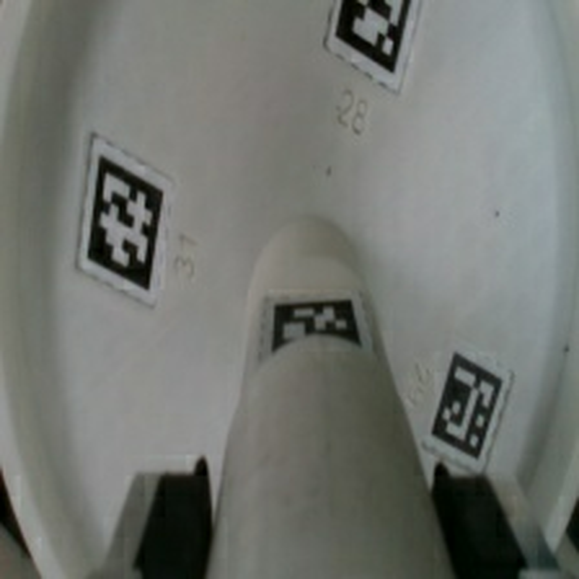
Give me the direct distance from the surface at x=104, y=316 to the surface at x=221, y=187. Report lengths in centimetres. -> approx. 4.7 cm
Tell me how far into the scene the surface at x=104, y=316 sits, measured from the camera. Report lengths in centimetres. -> approx. 13.8 cm
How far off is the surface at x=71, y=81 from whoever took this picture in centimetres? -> approx. 12.3 cm
